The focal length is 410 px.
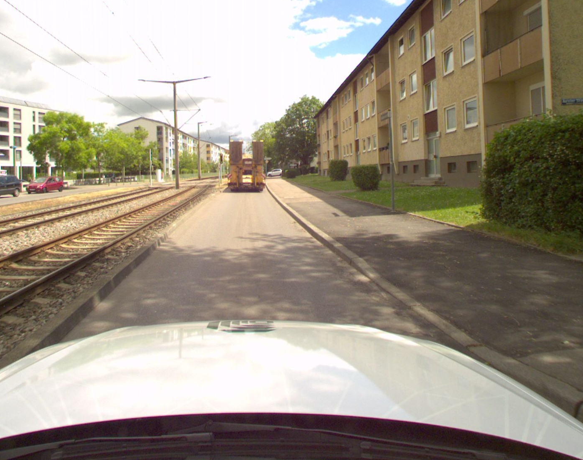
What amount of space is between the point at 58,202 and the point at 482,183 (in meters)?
19.0

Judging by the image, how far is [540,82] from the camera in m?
15.3

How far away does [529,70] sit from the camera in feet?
49.0

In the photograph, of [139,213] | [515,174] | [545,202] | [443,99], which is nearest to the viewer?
[545,202]

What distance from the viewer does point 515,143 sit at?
25.0 feet

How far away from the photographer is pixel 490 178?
868cm

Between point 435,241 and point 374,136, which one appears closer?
point 435,241

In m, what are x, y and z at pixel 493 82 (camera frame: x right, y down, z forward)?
(7.76, -5.75, 16.50)

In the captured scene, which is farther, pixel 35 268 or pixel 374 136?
pixel 374 136

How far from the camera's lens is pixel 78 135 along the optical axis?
4515 centimetres

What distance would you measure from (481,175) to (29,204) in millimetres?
19184

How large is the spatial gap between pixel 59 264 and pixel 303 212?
25.0 feet

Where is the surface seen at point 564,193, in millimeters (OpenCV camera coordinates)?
(4184, -617, 7007)

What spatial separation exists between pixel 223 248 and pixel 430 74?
741 inches

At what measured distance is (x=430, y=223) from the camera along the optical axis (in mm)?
9845

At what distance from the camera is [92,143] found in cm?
4553

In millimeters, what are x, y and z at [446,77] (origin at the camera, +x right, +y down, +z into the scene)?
(7394, -7389, 20123)

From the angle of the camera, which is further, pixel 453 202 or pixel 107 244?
pixel 453 202

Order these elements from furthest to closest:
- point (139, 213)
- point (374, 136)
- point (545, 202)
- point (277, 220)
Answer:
point (374, 136) → point (139, 213) → point (277, 220) → point (545, 202)

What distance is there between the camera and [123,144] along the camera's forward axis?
48.0 meters

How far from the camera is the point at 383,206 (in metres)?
13.6

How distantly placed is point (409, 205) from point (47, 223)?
11366 mm

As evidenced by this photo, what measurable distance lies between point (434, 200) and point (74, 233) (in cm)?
1070
